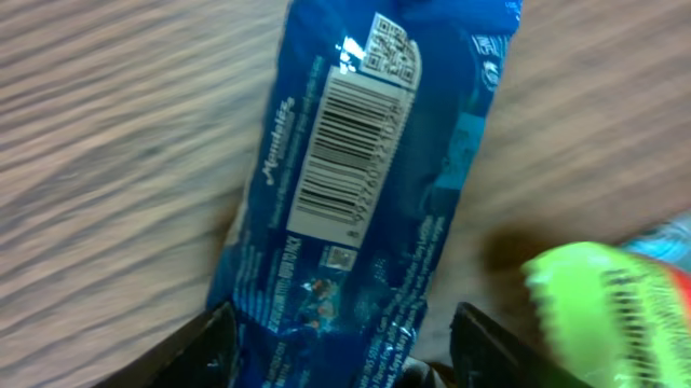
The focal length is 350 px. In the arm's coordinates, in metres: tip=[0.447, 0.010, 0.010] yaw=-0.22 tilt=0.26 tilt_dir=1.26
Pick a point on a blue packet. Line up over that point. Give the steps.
Blue packet: at (392, 63)
Where the gripper would land: (341, 320)
Offset right in the image: about 0.009 m
Offset up in the image: about 0.065 m
Image right, in the arm's axes = (cos(yaw), sin(yaw)) = (cos(-0.22), sin(-0.22)) = (0.976, -0.218)
Image up, in the arm's axes = (-sin(yaw), cos(yaw)) = (0.218, 0.976)
Move = offset right * image right + offset up * image up = 0.009 * (0.976, -0.218) + 0.065 * (0.218, 0.976) = (0.023, 0.061) m
Target = tip + move = (0.447, 0.010) + (0.023, 0.061) = (0.470, 0.071) m
Length of the move = sqrt(0.023^2 + 0.061^2) = 0.065 m
Already lined up (within 0.02 m)? 0.065 >= 0.02, so no
